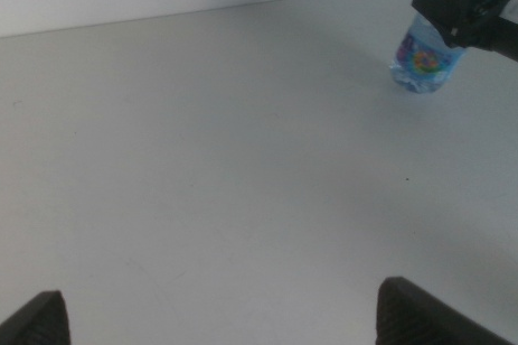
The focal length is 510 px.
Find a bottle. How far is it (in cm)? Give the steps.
Position in the image: (426, 57)
Edges: (400, 43), (450, 75)
Apparent size = √((450 − 400)² + (75 − 43)²) = 59 px
Actual size ≈ 6.5 cm
Depth = focal length × actual size / apparent size = 510 × 6.5 / 59 = 56.2 cm
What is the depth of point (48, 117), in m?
0.524
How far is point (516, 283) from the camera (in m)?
0.443
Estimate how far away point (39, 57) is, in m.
0.588
